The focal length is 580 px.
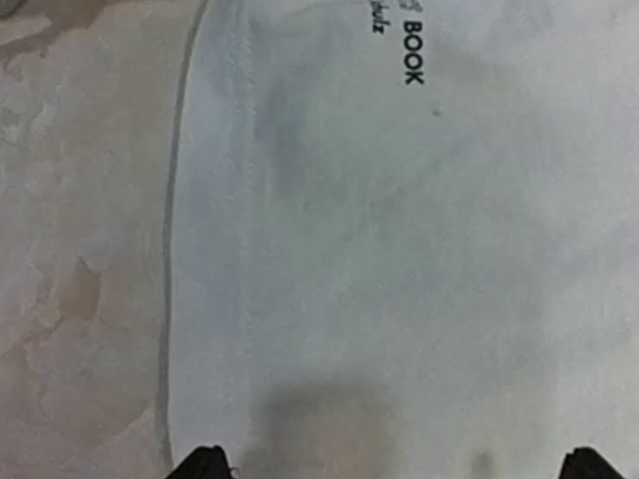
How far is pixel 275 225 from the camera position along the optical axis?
0.582 feet

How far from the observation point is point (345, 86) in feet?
0.596

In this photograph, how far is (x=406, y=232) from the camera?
0.172 metres

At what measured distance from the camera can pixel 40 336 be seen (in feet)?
0.593

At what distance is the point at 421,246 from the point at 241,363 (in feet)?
0.213

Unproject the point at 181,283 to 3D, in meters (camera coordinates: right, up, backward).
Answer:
(-0.043, -0.014, -0.178)

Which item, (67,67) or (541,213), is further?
(67,67)

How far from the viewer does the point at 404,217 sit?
0.173 meters

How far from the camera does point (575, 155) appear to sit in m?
0.170

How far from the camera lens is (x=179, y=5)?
7.62 inches

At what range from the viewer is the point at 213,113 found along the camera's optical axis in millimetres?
185

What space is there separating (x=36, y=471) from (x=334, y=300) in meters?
0.120

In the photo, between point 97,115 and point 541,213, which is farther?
point 97,115

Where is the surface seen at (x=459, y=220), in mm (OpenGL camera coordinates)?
(42, 5, -171)

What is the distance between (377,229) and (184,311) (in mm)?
64

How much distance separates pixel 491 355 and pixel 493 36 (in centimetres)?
10.3

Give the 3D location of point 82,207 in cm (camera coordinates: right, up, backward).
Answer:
(-8.0, 1.0, -18.6)

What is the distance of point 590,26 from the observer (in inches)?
6.90

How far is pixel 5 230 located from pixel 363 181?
0.128 meters

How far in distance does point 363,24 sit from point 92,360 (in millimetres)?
142
